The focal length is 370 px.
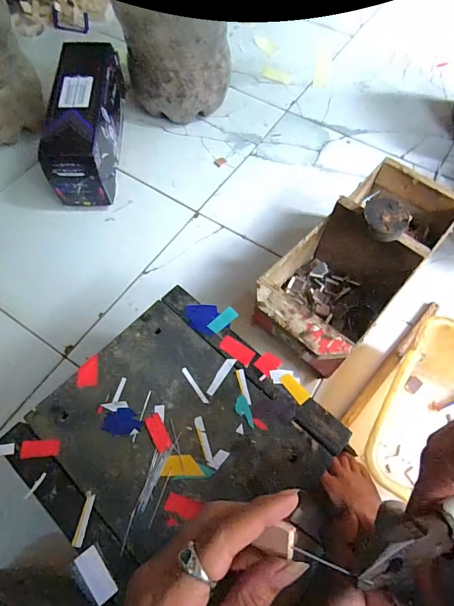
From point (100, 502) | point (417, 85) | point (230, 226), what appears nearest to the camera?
point (100, 502)

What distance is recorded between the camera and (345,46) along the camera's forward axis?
3.357 ft

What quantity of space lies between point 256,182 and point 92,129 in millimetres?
353

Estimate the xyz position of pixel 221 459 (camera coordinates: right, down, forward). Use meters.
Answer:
(-0.006, 0.167, 0.391)

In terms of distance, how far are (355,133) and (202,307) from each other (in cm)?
68.0

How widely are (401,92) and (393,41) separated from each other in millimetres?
223

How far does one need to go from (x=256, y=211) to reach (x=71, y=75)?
45.4cm

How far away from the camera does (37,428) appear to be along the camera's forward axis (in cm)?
39.4

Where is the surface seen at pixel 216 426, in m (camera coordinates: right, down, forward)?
(-0.012, 0.136, 0.407)

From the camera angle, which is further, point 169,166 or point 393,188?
point 169,166

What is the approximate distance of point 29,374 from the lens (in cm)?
63.6

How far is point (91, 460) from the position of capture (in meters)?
0.386

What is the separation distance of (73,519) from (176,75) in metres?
0.799

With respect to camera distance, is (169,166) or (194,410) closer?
(194,410)

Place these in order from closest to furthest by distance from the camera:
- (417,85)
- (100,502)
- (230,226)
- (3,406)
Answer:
(100,502) → (3,406) → (230,226) → (417,85)

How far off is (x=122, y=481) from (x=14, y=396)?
349 mm

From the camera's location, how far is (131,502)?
1.219 ft

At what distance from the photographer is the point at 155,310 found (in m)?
0.465

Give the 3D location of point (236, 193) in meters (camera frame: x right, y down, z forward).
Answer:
(0.022, -0.244, 0.818)

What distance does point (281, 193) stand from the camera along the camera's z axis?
818 millimetres

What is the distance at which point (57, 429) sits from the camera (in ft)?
1.302

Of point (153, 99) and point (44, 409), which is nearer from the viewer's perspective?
point (44, 409)

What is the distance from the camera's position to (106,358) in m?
0.440
